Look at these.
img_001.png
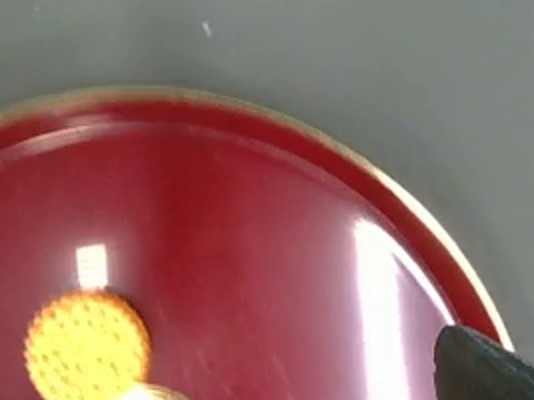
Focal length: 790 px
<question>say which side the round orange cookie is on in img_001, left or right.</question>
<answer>Left.</answer>
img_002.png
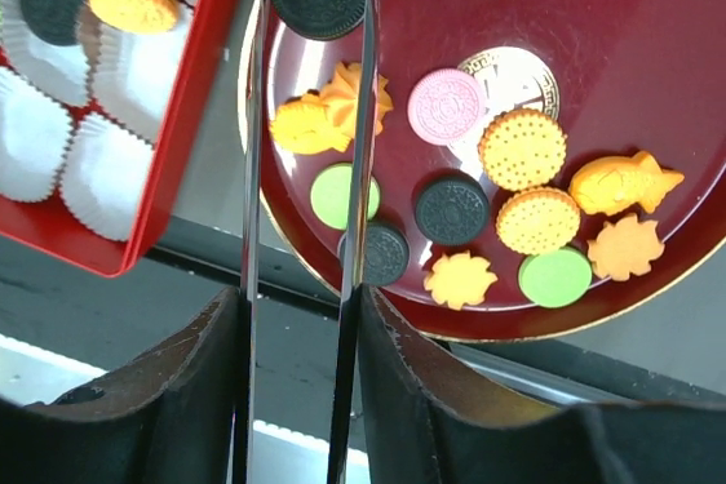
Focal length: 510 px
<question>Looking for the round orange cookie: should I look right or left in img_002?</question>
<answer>Right.</answer>
